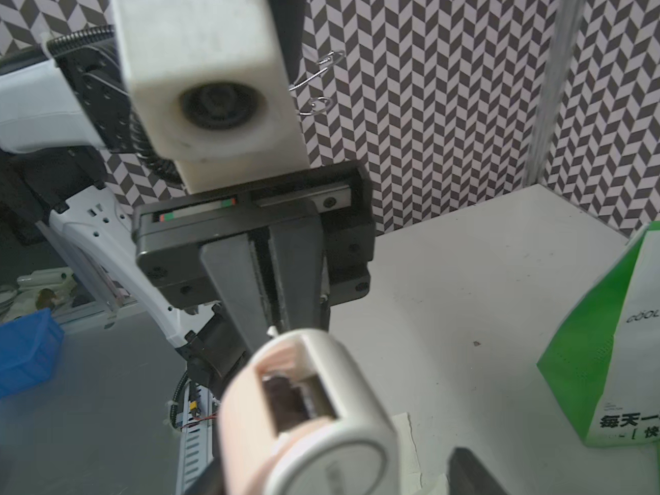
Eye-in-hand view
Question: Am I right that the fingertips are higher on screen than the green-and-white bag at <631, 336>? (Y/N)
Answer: N.

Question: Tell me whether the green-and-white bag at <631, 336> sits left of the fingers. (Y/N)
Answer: N

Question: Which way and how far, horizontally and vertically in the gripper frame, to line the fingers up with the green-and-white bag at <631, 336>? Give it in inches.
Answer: You'd move 11.6 in to the right and 4.3 in down.

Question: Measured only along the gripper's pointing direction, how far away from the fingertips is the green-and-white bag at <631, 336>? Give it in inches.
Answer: 8.2 in in the pointing direction.

